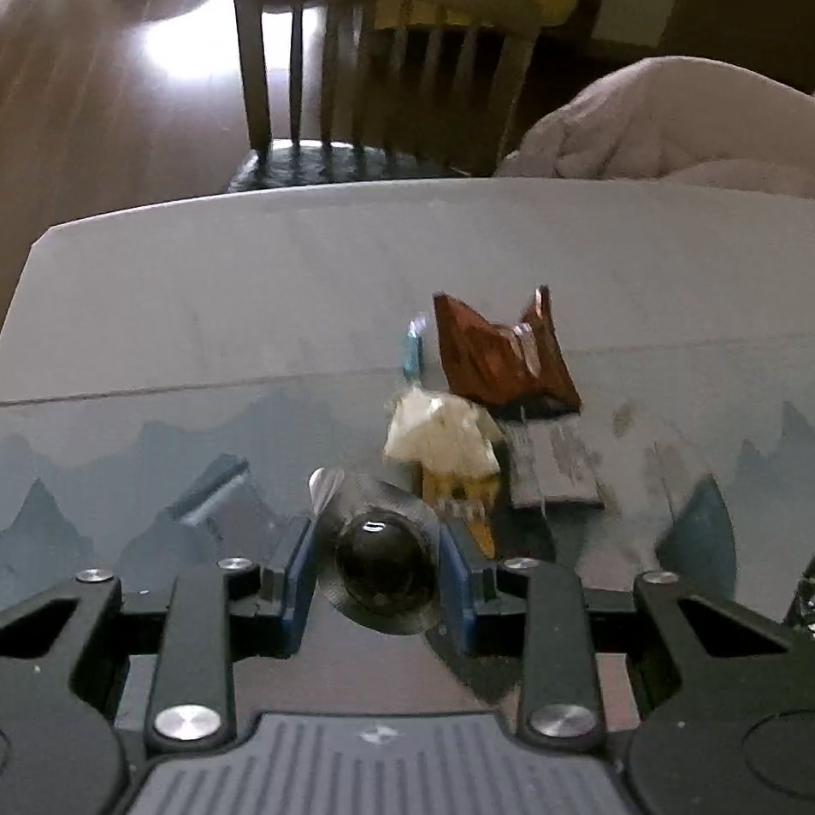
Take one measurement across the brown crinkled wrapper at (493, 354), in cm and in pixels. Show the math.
Physical size ≈ 8.3 cm
Edge pixels: (441, 358), (560, 350)
Size in the image = √((560 - 441)² + (358 - 350)²) = 119 px
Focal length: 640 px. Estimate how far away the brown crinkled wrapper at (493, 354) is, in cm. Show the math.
Distance = focal length × physical size / size in the image = 640 × 8.3 / 119 = 44.6 cm
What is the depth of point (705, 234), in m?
0.552
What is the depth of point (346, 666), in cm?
35.6
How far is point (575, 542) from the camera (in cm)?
40.2
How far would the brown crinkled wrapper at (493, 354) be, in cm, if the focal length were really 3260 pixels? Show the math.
Distance = focal length × physical size / size in the image = 3260 × 8.3 / 119 = 227.4 cm
